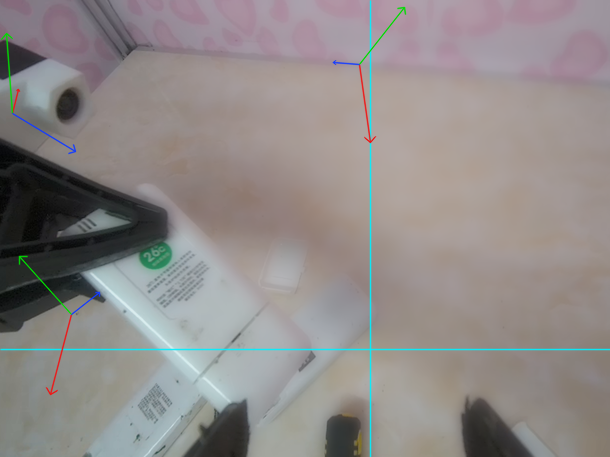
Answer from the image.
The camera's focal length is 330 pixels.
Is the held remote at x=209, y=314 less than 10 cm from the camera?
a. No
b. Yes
a. No

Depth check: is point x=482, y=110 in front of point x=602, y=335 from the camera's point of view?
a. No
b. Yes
a. No

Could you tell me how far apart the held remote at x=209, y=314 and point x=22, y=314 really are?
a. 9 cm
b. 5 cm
a. 9 cm

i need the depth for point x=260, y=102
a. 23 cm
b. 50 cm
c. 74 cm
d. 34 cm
b. 50 cm

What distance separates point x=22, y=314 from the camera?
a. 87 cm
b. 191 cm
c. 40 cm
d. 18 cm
d. 18 cm

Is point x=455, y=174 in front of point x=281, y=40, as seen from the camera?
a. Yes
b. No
a. Yes

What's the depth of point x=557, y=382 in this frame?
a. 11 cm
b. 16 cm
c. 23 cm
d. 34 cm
c. 23 cm

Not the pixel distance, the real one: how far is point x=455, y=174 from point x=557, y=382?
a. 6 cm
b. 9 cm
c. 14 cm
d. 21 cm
d. 21 cm

